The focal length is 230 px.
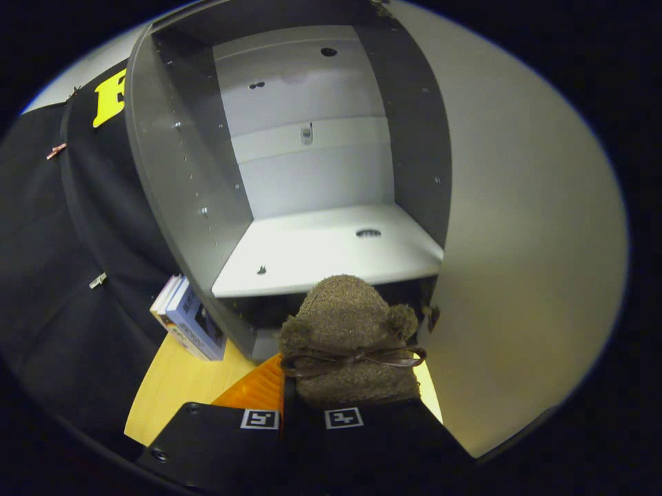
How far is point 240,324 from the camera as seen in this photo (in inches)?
14.74

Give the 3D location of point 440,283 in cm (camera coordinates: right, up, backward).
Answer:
(16.2, -5.7, -29.9)

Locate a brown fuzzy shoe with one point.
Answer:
(348, 330)

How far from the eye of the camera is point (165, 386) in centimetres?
39.2

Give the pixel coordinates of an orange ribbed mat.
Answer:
[256,390]

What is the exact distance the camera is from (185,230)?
252 millimetres

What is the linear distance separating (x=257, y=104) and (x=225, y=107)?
2.93 inches

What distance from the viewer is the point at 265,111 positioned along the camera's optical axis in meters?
0.38

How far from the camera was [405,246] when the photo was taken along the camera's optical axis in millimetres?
331

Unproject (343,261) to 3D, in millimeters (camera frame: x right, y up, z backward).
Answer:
(17, -21, -315)

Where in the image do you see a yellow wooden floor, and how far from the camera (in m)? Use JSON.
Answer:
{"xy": [173, 386], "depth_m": 0.397}

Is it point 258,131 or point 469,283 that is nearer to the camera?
point 469,283

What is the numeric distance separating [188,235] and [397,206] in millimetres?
419

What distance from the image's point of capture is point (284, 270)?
31.1cm

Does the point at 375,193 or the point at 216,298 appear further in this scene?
the point at 375,193

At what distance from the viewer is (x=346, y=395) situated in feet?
0.26

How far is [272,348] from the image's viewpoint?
0.41 meters

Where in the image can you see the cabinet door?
(519, 262)

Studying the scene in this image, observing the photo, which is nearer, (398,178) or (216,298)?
(216,298)

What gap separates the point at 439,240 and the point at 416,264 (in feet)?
0.23

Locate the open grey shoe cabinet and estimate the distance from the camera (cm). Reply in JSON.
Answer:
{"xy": [180, 179], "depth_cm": 24.3}

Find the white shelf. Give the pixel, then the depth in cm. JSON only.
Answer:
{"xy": [333, 258], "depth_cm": 32.6}

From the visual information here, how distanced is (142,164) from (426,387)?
2.182 feet
